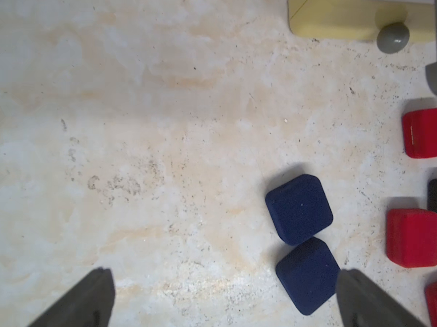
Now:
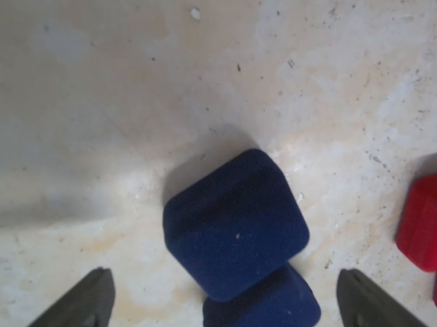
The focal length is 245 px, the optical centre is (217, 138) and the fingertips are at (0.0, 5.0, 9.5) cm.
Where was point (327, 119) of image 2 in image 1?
[335, 167]
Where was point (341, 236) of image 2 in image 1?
[351, 241]
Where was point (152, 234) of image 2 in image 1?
[257, 211]
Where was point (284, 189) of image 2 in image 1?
[320, 186]
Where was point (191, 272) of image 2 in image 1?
[277, 223]
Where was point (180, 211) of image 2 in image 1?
[275, 193]
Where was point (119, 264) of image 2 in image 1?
[239, 226]
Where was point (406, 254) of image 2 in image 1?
[393, 260]
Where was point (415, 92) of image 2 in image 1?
[375, 161]
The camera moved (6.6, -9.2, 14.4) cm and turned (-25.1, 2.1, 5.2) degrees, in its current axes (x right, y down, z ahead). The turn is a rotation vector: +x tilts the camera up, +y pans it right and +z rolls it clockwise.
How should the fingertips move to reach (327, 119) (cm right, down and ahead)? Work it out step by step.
In image 1: (335, 167)
Lens distortion: small
Corrected for the turn = (335, 167) rotated by (25.1, -2.1, -5.2) degrees = (327, 46)
Shift in y = 46 − 119 = -73 px
Pixels from centre = 46 − 138 = -92 px
Depth = (focal length × move down − pixels from centre × move ahead) / shift = (245 × (-9.2) − (-92) × 14.4) / (-73) = (-2254 − (-1324.8)) / (-73) = -929.2 / (-73) = 12.7 cm
Right of the camera = (x − centre x) × depth / focal length = (327 − 217) × 12.7 / 245 = 5.7 cm
Down from the camera = (y − centre y) × depth / focal length = (119 − 138) × 12.7 / 245 = -1.0 cm
From the fingertips = (right, down, depth) − fingertips = (5.7, -1.0, 12.7) − (0.0, 5.0, 9.5) = (5.7, -6.0, 3.2) cm
If I closed now, would that point be between the fingertips? no
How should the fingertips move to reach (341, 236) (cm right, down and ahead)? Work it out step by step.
In image 1: (351, 241)
Lens distortion: small
Corrected for the turn = (351, 241) rotated by (25.1, -2.1, -5.2) degrees = (334, 117)
Shift in y = 117 − 236 = -119 px
Pixels from centre = 117 − 138 = -21 px
Depth = (focal length × move down − pixels from centre × move ahead) / shift = (245 × (-9.2) − (-21) × 14.4) / (-119) = (-2254 − (-302.4)) / (-119) = -1951.6 / (-119) = 16.4 cm
Right of the camera ≈ 8.3 cm
Down from the camera ≈ 6.2 cm
From the fingertips = (right, down, depth) − fingertips = (8.3, 6.2, 16.4) − (0.0, 5.0, 9.5) = (8.3, 1.2, 6.9) cm
If I closed now, would that point be between the fingertips? no
